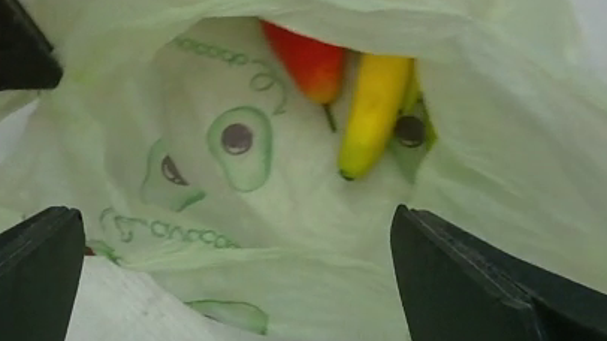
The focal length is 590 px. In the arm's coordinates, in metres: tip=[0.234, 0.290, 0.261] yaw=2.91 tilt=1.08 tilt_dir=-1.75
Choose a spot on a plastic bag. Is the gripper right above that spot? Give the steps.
Plastic bag: at (289, 232)
Where the gripper would land: (268, 241)
Gap right in the image ≈ 0.014 m
Gap up in the image ≈ 0.006 m
Image right, in the arm's axes = (cos(yaw), sin(yaw)) = (cos(2.91), sin(2.91)) = (-0.973, 0.230)
Image up, in the arm's axes = (-sin(yaw), cos(yaw)) = (-0.230, -0.973)
Move = gap right · image right + gap up · image up = 0.014 · (-0.973, 0.230) + 0.006 · (-0.230, -0.973) = (-0.015, -0.003) m
Goal = tip + move = (0.234, 0.290) + (-0.015, -0.003) = (0.219, 0.287) m
Distance to move = √((-0.015)² + (-0.003)²) = 0.015 m
Lined up (within 0.02 m)? 0.015 < 0.02, so yes
